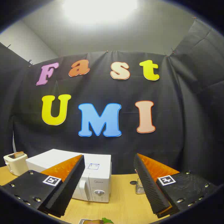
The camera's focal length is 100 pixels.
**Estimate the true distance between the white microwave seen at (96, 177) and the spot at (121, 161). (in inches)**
About 18.0 in.

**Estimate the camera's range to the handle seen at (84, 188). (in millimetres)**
About 253 mm.

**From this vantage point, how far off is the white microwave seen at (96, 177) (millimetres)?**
About 287 mm.

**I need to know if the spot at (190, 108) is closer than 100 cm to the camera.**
Yes.

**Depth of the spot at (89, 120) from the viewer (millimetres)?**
About 756 mm.

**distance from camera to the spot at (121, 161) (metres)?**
About 0.691 m.

